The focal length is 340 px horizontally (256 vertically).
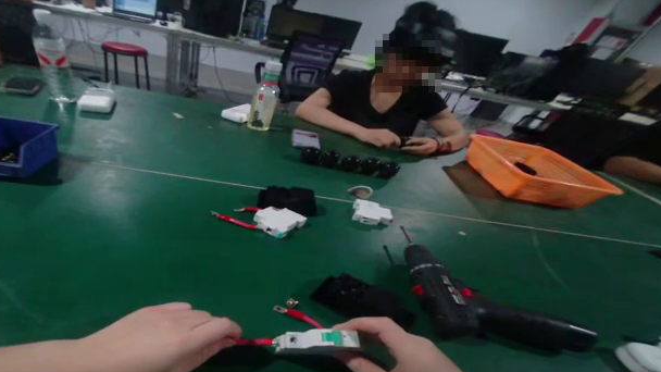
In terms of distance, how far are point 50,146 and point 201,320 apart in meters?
0.51

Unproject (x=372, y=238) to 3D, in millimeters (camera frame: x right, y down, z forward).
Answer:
(68, 118, 582)

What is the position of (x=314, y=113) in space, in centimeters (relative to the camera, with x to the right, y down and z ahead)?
(-6.0, -29.4, 115.2)

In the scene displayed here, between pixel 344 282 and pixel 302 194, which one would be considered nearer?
pixel 344 282

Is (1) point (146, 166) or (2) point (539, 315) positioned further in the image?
(1) point (146, 166)

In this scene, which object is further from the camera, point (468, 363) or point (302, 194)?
point (302, 194)

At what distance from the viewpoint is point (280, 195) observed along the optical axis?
58.6 cm

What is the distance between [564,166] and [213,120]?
0.99m

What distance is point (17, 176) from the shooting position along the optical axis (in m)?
0.44

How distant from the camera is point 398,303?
410 mm

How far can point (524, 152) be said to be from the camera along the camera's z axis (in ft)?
3.80

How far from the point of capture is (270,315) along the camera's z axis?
0.35 metres

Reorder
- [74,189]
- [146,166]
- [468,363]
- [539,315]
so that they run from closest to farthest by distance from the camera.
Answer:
[468,363], [539,315], [74,189], [146,166]

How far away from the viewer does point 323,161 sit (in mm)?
833

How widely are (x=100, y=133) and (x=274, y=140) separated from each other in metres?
0.41

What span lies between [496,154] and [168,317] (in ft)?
3.31

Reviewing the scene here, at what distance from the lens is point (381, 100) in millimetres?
1326

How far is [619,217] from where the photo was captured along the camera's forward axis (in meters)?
1.07

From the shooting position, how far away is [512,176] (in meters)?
0.96

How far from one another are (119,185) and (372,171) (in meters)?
0.55

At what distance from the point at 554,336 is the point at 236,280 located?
38.3 cm

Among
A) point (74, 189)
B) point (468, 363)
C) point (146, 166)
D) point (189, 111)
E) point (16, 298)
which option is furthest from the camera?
point (189, 111)

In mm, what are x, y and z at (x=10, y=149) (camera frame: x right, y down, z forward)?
(-532, -89, 501)
